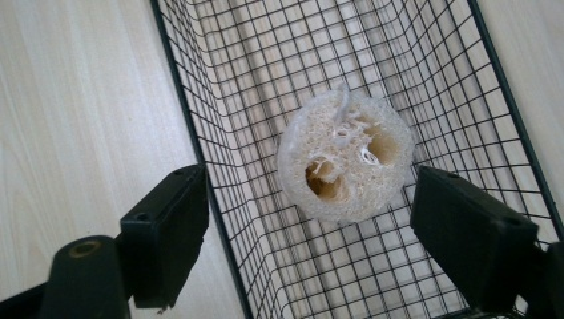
- the spot at (43, 125) depth from viewpoint: 22.6cm.
- depth margin the spot at (20, 36) over the spot at (305, 188): 10.1cm.
- distance from the spot at (294, 223) to the spot at (43, 125): 21.1cm.
